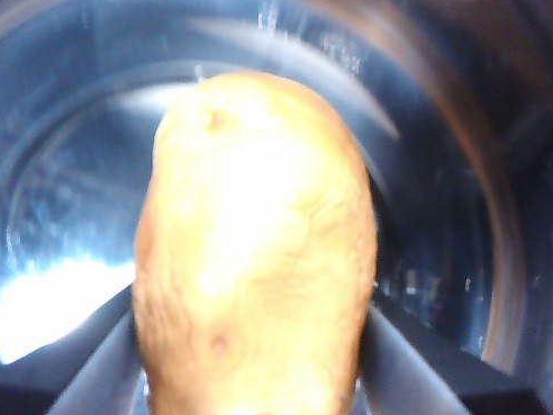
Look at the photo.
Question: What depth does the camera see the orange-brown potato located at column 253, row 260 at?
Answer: 0.086 metres

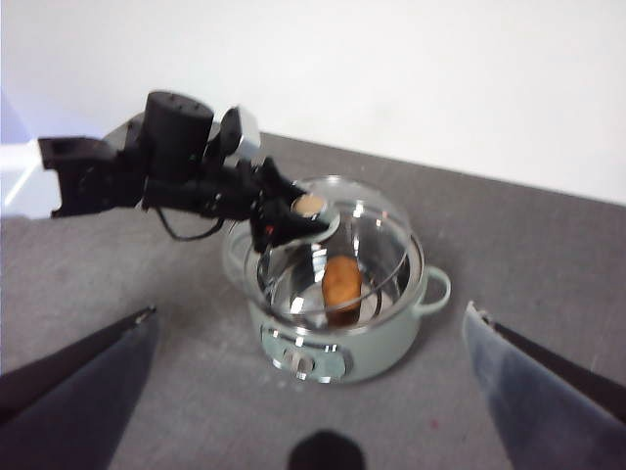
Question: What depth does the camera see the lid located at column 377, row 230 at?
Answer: 0.624 metres

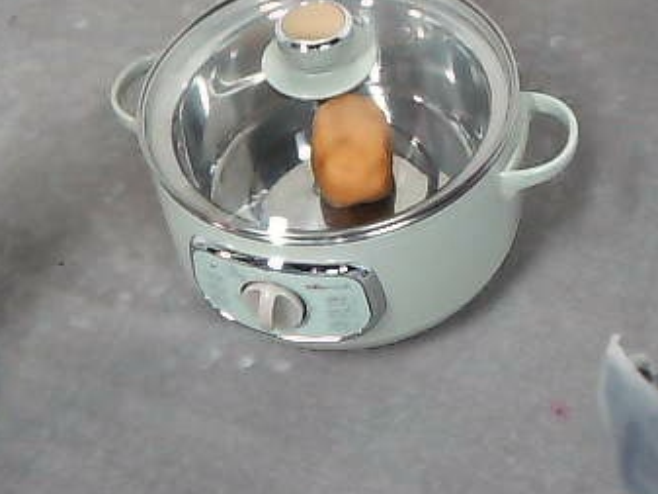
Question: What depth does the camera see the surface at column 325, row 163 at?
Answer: 0.573 metres

